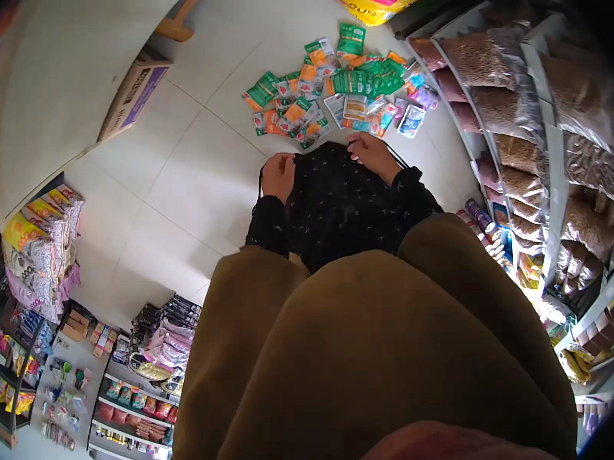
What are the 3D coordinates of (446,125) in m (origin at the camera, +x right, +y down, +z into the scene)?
(0.606, -0.446, 0.817)

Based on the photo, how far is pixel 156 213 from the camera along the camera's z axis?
101.4cm

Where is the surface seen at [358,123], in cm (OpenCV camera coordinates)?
(19.9, -40.1, 82.2)

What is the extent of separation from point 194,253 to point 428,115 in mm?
1279

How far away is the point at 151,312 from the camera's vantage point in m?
1.40

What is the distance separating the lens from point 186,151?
84.0cm

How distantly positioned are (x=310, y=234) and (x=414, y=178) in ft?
1.22

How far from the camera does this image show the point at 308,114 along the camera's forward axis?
80.2 centimetres

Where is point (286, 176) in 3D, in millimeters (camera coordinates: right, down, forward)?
(-39, -104, 458)

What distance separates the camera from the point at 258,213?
1.452 feet

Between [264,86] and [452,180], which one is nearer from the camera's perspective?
[264,86]

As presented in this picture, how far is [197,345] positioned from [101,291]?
2.14 meters

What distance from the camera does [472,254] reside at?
21.8 centimetres

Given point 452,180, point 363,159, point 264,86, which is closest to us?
point 363,159

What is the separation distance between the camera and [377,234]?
61.3 centimetres

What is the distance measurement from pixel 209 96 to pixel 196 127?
137 mm

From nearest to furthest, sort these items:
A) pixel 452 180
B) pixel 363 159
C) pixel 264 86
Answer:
pixel 363 159
pixel 264 86
pixel 452 180

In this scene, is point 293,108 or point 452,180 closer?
point 293,108

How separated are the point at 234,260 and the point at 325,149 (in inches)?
26.68

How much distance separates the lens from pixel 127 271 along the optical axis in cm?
128.6

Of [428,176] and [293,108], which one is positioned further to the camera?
[428,176]

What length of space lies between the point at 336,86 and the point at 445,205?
81.7cm

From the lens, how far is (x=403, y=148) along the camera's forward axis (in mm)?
922
